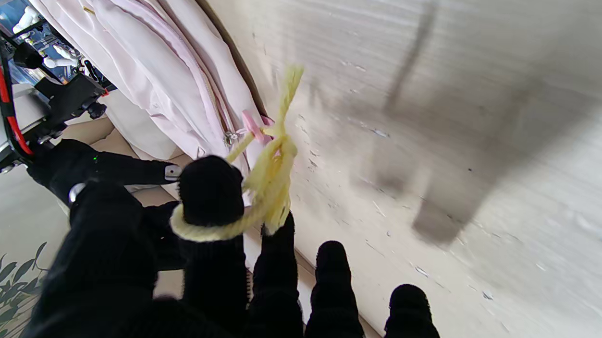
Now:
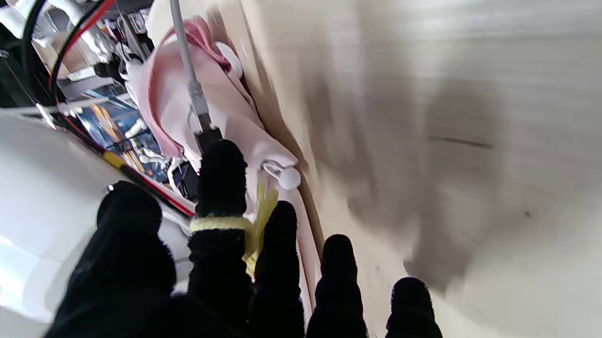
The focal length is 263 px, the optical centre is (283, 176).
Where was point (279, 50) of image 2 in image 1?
out of view
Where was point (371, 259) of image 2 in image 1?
[247, 23]
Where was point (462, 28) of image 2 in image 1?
out of view
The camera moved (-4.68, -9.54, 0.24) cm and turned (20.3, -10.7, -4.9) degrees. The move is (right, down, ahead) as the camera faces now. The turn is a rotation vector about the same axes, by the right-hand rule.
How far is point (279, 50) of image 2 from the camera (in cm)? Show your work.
In image 1: out of view, so can't triangulate
Estimated depth ≈ 17.2 cm
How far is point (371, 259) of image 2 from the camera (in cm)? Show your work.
In image 1: (247, 23)
Lens distortion: small
With the camera's turn undone = (247, 23) rotated by (-20.3, 10.7, 4.9) degrees = (306, 130)
Shift in y = 130 − 259 = -129 px
Pixels from centre = 130 − 176 = -46 px
Depth = (focal length × move down − pixels from centre × move ahead) / shift = (263 × (-9.54) − (-46) × 0.24) / (-129) = (-2509.02 − (-11.04)) / (-129) = -2497.98 / (-129) = 19.4 cm
